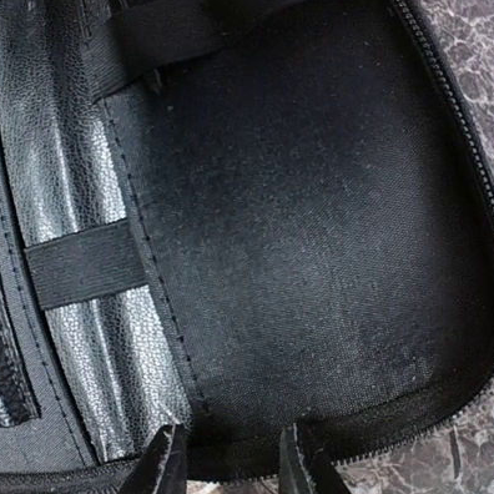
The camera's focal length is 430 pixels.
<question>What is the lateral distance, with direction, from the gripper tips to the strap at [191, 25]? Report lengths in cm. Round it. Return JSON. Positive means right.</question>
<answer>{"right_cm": -1}</answer>
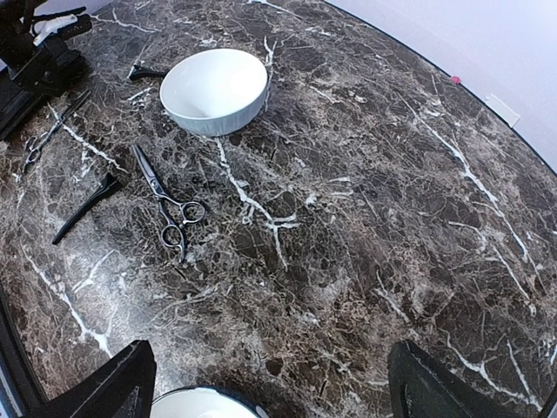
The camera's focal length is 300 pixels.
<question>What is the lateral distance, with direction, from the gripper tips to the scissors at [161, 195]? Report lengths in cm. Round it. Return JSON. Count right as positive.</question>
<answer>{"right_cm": -12}</answer>
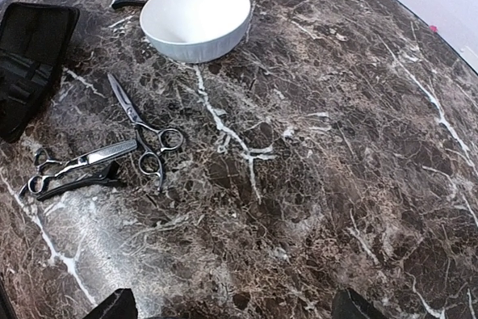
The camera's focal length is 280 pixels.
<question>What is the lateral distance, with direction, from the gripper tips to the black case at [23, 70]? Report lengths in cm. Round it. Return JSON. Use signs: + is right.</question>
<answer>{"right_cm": -33}</answer>
